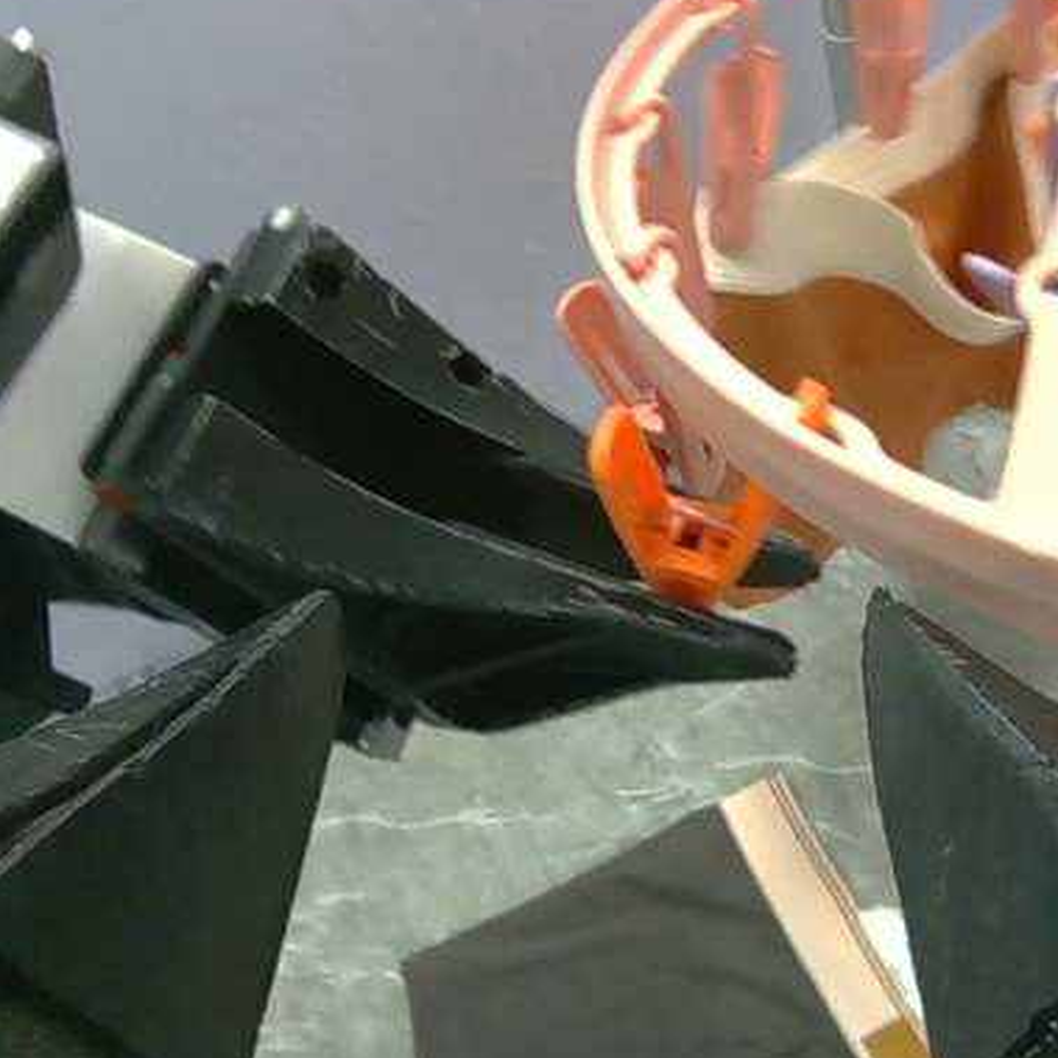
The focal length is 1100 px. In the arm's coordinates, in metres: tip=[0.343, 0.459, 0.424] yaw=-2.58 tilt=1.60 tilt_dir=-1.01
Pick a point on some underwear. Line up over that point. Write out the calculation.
Underwear: pixel (635, 1017)
Spot straight below the gripper: below the picture
Offset right in the picture ~ -0.108 m
Offset up in the picture ~ 0.067 m
Picture right, in the arm's axes = (cos(yaw), sin(yaw)) = (cos(-2.58), sin(-2.58)) = (-0.846, -0.533)
Picture up, in the arm's axes = (-sin(yaw), cos(yaw)) = (0.533, -0.846)
Move = offset right * picture right + offset up * picture up = -0.108 * (-0.846, -0.533) + 0.067 * (0.533, -0.846) = (0.127, 0.001) m
New position = tip + move = (0.343, 0.459) + (0.127, 0.001) = (0.470, 0.460) m
Length of the move = sqrt(0.127**2 + 0.001**2) = 0.127 m
Lined up to begin with (within 0.02 m)? 0.127 >= 0.02, so no
